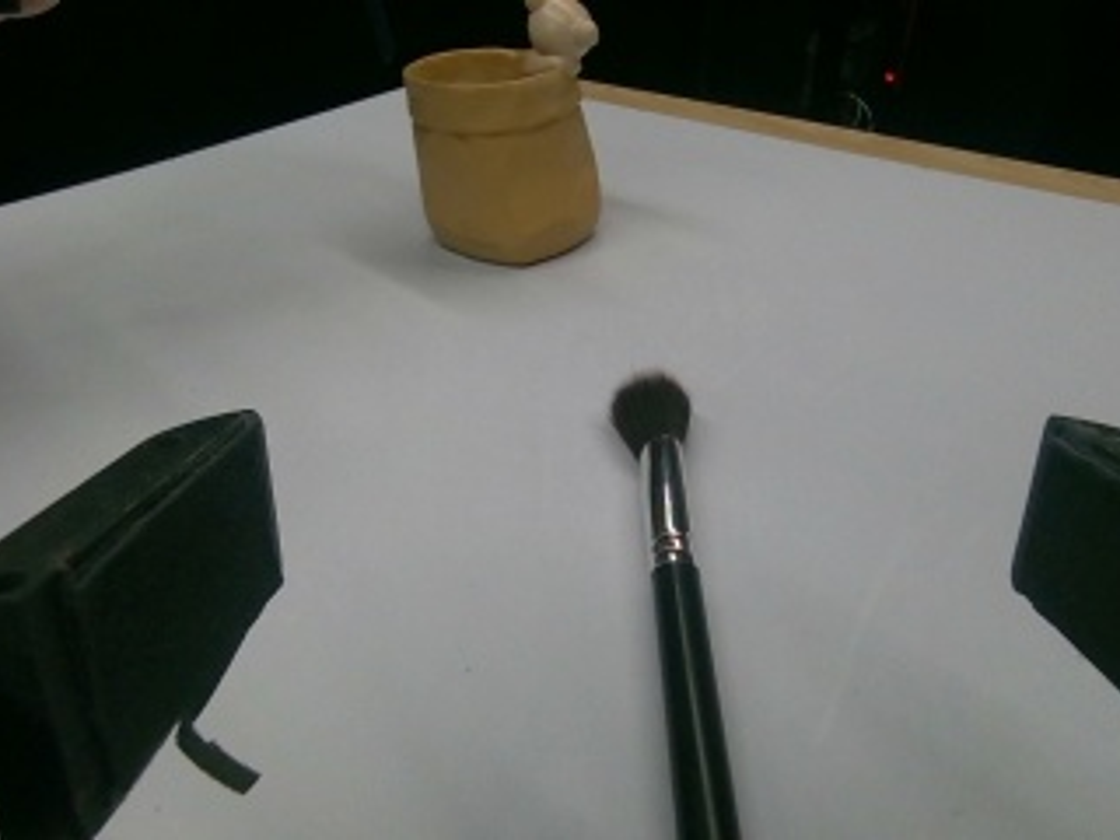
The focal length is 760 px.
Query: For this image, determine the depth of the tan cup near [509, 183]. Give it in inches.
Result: 12.6 in from the camera.
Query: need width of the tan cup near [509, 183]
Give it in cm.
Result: I'd put it at 7.6 cm.
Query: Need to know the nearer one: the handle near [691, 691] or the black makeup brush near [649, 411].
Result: The nearer one is the handle.
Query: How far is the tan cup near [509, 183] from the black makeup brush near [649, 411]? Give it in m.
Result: About 0.144 m.
